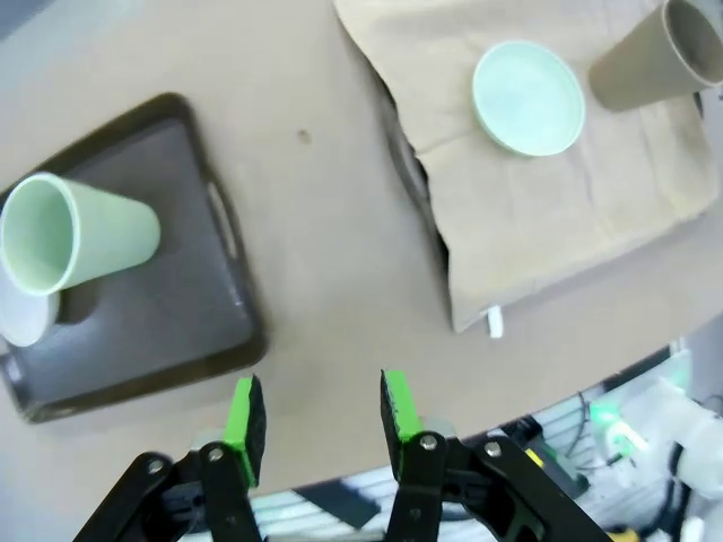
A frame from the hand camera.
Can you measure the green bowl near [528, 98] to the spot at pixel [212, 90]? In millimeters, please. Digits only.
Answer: 309
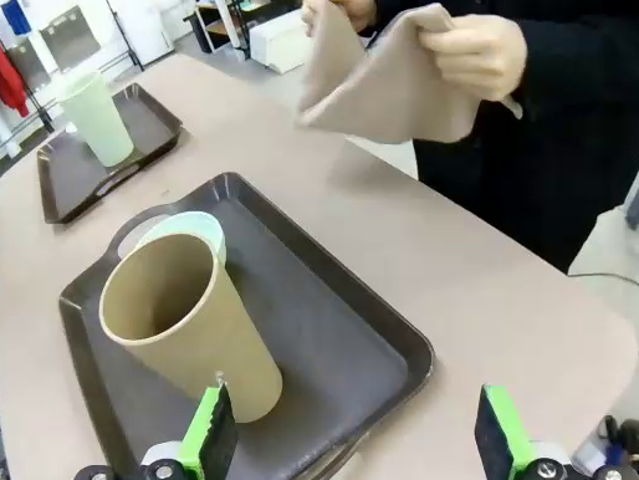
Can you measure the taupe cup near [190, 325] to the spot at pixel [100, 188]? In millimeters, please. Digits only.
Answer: 538
